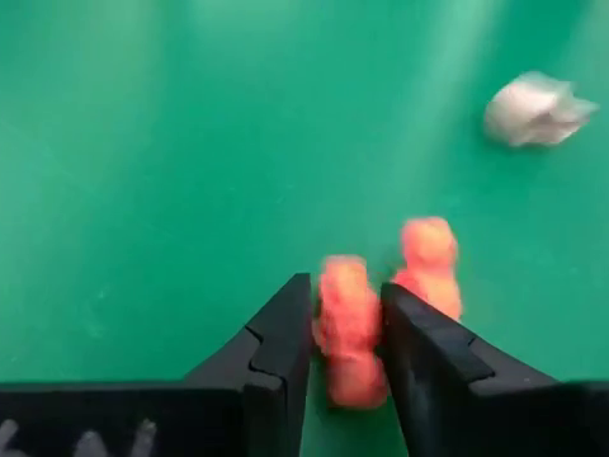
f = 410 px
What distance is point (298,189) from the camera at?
0.133 m.

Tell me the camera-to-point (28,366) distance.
Estimated at 0.101 m.

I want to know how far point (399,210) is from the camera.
I'd say 0.132 m.

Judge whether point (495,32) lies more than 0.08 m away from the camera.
yes

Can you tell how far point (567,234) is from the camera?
Depth: 0.133 m.

